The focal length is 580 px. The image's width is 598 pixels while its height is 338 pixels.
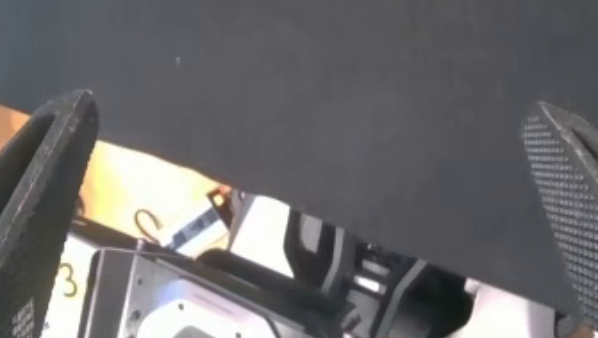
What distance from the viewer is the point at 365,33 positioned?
38.8cm

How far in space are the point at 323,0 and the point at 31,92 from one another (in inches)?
12.89

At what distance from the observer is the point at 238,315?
490 millimetres

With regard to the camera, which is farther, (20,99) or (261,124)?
(20,99)

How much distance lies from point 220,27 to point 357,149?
0.142 metres

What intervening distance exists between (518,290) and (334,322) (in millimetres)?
169

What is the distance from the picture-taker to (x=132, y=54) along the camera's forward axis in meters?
0.485

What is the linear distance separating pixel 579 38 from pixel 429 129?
0.101m

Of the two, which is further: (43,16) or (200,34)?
(43,16)

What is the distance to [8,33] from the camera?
555 mm

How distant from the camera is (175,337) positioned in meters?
0.513

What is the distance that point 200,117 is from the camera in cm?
46.6

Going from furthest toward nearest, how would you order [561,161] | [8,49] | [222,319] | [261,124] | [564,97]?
[8,49], [222,319], [261,124], [564,97], [561,161]

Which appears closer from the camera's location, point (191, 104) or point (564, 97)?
point (564, 97)

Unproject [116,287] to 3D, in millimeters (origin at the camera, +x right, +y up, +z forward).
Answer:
(-174, -112, 547)

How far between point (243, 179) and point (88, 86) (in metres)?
0.179

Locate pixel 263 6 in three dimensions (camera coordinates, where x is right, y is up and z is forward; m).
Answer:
(-0.026, 0.119, 0.418)

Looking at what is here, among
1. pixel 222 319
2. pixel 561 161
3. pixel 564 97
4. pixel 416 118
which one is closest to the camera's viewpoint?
pixel 561 161

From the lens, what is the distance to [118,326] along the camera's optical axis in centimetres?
55.7

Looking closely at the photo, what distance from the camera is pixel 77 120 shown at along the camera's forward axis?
11.2 cm

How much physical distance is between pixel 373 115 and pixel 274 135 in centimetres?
8.1

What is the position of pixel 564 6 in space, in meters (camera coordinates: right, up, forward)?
(0.149, 0.092, 0.331)

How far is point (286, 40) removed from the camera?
0.416 meters
